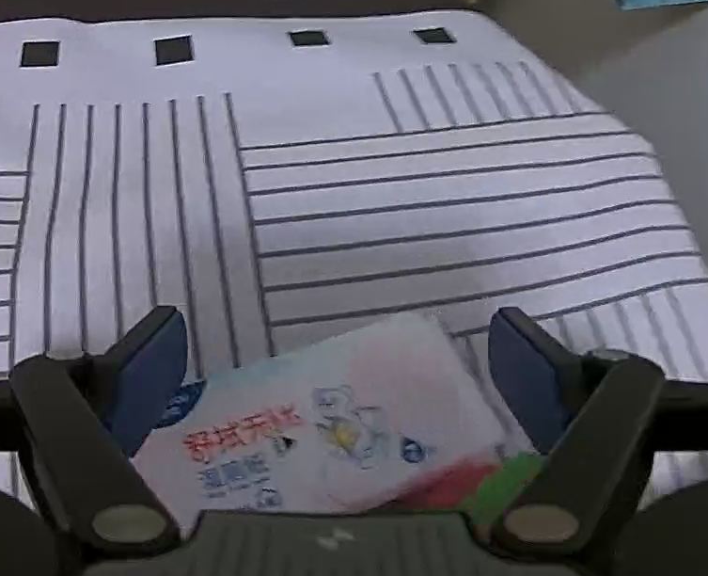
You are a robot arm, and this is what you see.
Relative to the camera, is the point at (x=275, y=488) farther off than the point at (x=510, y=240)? No
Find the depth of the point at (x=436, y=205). 22.0 cm
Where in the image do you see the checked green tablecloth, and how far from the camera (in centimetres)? Can't see any checked green tablecloth
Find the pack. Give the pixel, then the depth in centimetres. (x=323, y=433), 15.8 cm
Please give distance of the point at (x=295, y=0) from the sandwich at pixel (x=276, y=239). Not in this picture
